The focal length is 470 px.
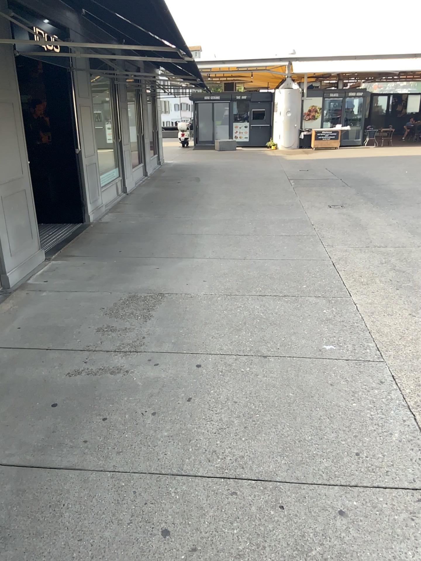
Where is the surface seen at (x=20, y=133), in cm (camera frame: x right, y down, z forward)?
(-191, -141, 470)

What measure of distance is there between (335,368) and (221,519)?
1.43 meters

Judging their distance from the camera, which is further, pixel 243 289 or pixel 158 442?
pixel 243 289

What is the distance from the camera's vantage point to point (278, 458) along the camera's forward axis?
2.22m

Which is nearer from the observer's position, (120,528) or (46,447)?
(120,528)

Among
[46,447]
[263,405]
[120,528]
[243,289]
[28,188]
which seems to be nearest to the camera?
[120,528]

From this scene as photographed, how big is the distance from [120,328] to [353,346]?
174 centimetres

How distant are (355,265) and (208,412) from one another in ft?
9.76

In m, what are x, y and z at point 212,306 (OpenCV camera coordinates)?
(0.03, 0.28, 4.01)

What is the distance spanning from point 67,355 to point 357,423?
1.93 metres

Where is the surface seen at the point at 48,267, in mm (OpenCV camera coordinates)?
(-1711, -74, 4961)

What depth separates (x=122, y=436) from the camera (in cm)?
238

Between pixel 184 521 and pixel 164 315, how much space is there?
6.90 feet

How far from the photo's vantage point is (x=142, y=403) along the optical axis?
2660 millimetres

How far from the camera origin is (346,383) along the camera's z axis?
285 cm

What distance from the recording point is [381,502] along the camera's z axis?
1.96 metres

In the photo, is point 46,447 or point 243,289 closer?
point 46,447

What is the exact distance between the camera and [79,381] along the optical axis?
289 centimetres

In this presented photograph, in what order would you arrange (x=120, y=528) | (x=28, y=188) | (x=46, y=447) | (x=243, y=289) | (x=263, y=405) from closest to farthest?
(x=120, y=528), (x=46, y=447), (x=263, y=405), (x=243, y=289), (x=28, y=188)

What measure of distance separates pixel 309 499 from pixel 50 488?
1118mm

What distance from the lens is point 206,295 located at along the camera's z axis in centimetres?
424

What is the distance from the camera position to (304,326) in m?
3.63

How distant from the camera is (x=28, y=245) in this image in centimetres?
475
